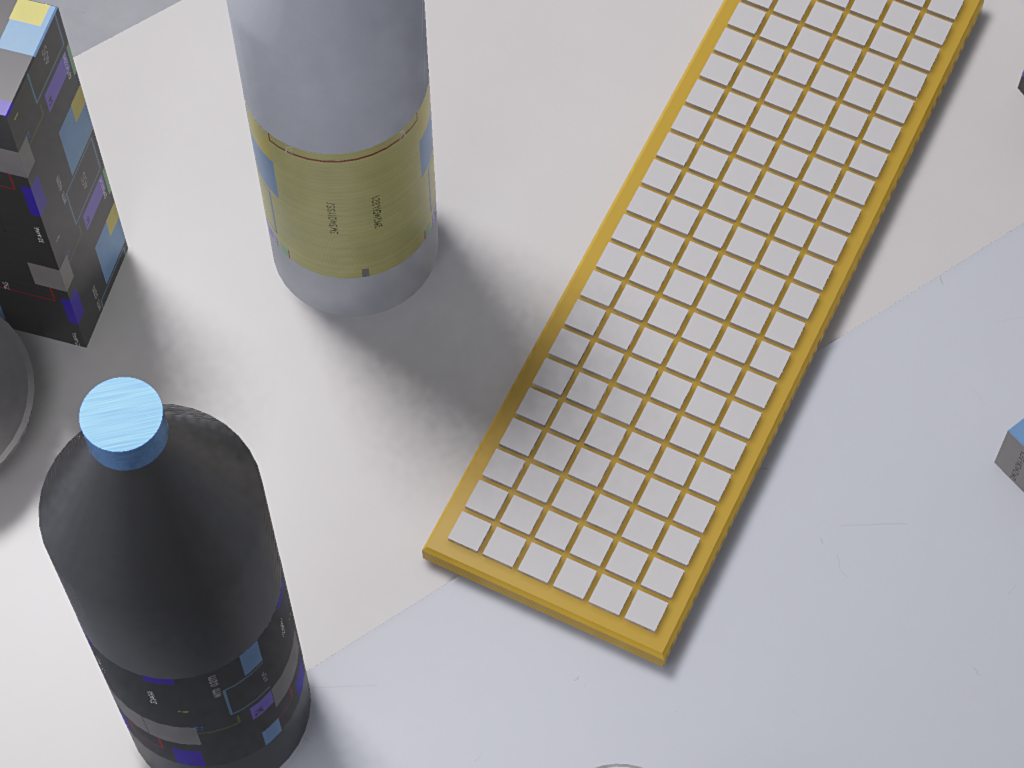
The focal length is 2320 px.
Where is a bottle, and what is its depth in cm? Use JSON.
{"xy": [177, 581], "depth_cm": 88.0}
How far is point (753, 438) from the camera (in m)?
1.161
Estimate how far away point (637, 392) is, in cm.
117.1
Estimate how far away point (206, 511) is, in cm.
87.4
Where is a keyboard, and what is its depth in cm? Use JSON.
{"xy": [697, 313], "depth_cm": 119.4}
